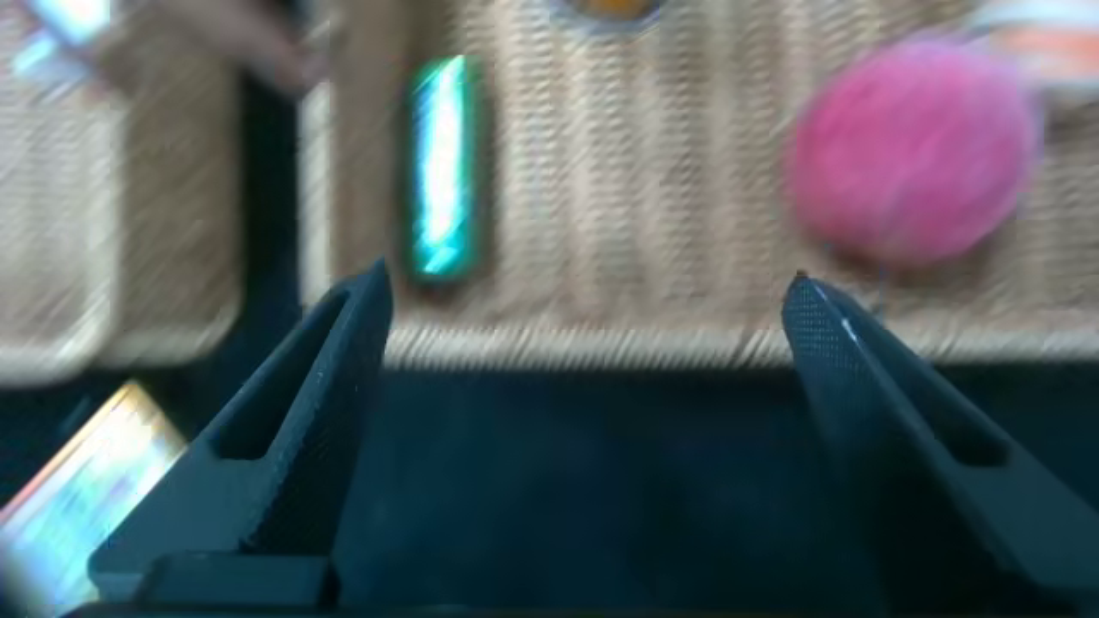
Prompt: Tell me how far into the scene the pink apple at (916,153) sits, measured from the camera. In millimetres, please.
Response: 150

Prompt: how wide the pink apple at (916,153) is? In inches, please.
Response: 2.5

